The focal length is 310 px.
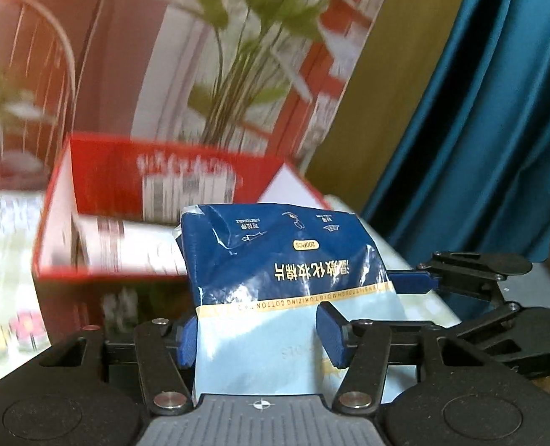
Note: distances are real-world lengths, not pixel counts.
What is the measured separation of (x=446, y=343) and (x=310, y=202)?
325 millimetres

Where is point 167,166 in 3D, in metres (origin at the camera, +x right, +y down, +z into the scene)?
(-0.136, -0.073, 0.379)

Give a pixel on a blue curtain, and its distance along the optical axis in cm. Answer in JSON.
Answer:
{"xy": [500, 117], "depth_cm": 45.4}

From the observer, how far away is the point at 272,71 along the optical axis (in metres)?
0.549

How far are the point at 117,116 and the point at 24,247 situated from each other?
0.282 meters

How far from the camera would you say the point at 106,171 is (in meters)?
0.343

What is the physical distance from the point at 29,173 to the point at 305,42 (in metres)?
0.563

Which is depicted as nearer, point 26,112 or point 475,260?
point 475,260

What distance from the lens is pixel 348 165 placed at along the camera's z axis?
2.592 ft

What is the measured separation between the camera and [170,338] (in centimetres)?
8.9

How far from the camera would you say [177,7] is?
39.4cm

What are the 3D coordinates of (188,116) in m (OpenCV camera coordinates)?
(-0.159, -0.201, 0.548)

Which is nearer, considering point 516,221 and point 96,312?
point 96,312

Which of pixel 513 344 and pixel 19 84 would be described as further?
pixel 19 84

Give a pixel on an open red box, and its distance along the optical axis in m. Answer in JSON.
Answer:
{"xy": [109, 176], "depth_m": 0.349}

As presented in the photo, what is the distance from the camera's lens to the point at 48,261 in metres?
0.177

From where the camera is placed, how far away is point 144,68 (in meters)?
0.440

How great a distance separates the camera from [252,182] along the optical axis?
17.85 inches

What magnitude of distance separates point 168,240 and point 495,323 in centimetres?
33.0
